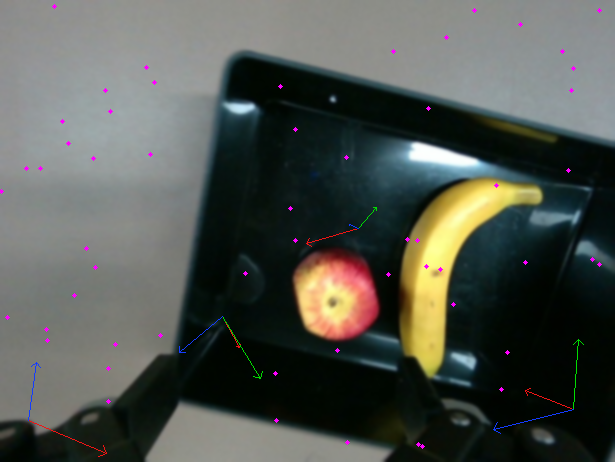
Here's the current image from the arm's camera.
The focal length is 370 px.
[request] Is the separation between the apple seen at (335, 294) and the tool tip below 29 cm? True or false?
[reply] true
